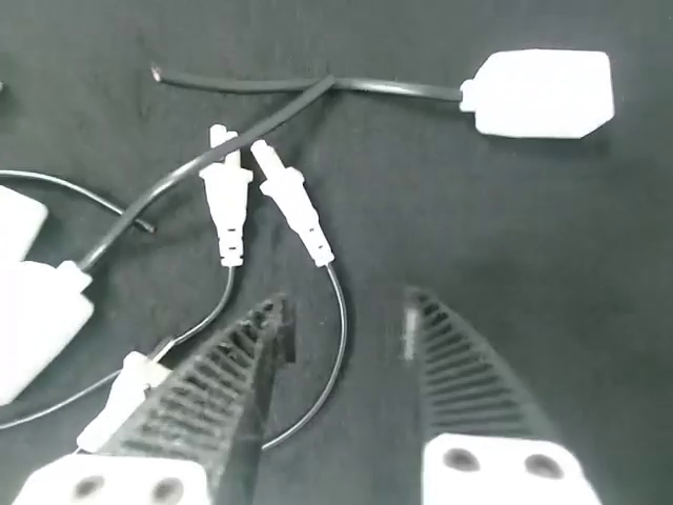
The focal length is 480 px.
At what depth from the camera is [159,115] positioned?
0.201 m

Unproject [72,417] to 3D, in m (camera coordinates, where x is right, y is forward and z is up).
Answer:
(-0.097, 0.180, -0.065)

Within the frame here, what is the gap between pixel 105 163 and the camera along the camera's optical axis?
197mm

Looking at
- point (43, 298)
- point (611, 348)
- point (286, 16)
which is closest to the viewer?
point (43, 298)

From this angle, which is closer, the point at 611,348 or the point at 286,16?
the point at 611,348

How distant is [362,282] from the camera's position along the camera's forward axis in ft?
0.628

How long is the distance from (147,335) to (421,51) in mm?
164

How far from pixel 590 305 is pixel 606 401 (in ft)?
0.122

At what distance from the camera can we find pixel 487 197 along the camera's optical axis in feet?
0.652

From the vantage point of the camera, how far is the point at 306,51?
8.18 inches

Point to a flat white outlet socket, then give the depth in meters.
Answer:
[542, 93], 0.185 meters

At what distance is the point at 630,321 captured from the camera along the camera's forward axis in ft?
0.630

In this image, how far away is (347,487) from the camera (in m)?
0.179

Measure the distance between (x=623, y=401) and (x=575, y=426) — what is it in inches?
0.85

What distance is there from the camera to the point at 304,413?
18.3 centimetres

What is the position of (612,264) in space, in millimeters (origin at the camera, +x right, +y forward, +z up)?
(115, 195, -8)

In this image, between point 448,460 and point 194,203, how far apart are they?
0.486ft

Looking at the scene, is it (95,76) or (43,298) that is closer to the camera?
(43,298)
